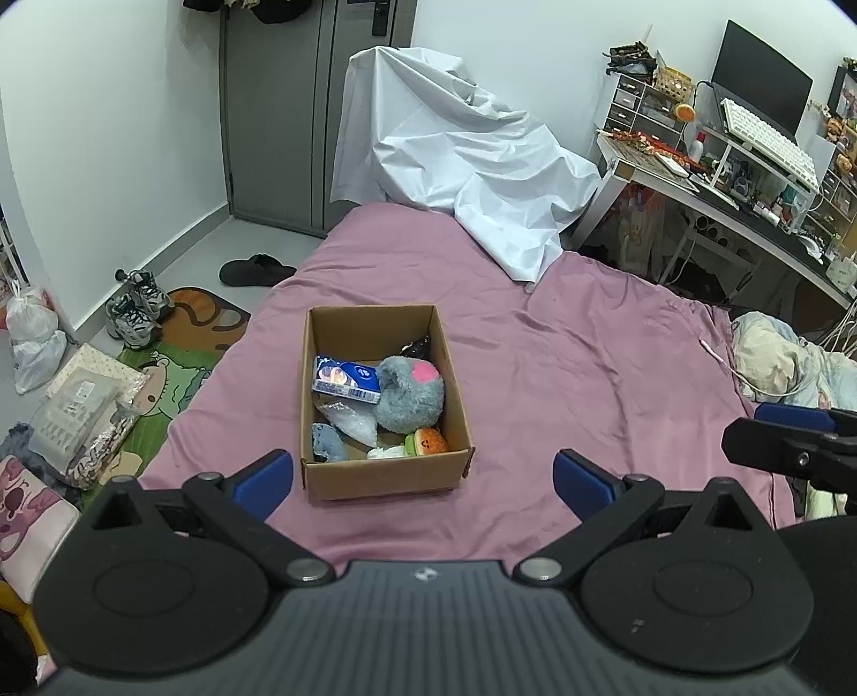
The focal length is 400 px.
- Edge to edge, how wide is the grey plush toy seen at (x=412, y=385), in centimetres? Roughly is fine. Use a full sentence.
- The breadth of the grey plush toy seen at (x=412, y=385) is about 7 cm.
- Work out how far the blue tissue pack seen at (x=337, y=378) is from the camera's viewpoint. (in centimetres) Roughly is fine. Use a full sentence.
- The distance between the lens and the blue tissue pack seen at (x=337, y=378) is 41 cm.
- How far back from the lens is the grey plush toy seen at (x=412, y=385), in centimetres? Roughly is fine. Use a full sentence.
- From the lens, the grey plush toy seen at (x=412, y=385) is about 40 cm away.
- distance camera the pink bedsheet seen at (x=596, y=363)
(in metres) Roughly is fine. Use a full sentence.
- The estimated depth of the pink bedsheet seen at (x=596, y=363) from the camera is 0.57 m.
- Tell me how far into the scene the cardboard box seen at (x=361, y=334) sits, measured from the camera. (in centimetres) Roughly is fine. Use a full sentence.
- The estimated depth of the cardboard box seen at (x=361, y=334) from the camera is 49 cm.
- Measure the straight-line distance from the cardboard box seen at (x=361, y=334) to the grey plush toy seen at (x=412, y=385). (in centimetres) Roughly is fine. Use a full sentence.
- A straight line from the cardboard box seen at (x=361, y=334) to the grey plush toy seen at (x=412, y=385) would be 12 cm long.
